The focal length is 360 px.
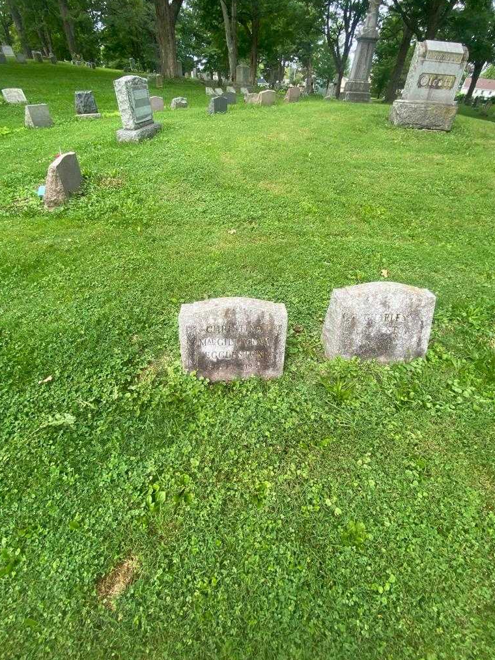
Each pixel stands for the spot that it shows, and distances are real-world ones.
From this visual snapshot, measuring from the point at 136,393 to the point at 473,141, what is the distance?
1226 cm

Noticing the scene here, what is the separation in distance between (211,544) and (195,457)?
0.67 m

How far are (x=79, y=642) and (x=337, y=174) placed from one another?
871 centimetres

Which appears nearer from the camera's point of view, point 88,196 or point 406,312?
point 406,312

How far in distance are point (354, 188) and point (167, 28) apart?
25.6 metres

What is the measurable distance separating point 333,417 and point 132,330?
2.40 m

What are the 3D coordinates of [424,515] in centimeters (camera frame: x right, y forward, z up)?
(127, 258, -133)

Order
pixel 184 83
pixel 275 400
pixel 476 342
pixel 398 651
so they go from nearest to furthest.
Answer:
1. pixel 398 651
2. pixel 275 400
3. pixel 476 342
4. pixel 184 83

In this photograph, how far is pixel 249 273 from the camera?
5.10 metres

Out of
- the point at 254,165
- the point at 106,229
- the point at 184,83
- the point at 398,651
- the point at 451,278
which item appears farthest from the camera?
the point at 184,83

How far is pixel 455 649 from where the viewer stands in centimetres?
203

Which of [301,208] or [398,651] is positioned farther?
[301,208]

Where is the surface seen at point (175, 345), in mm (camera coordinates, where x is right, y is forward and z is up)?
(-786, 3919, -171)

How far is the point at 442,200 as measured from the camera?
727cm

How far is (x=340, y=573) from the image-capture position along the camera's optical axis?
2.31 m

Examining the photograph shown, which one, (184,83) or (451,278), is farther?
(184,83)

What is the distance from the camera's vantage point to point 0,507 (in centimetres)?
262

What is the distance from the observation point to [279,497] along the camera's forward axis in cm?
269

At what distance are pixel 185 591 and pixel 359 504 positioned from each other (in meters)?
1.32

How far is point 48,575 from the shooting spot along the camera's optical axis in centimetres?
230

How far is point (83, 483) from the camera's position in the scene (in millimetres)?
2761

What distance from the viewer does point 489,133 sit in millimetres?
11326

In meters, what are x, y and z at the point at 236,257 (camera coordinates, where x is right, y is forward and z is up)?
(-0.16, 5.41, 1.09)
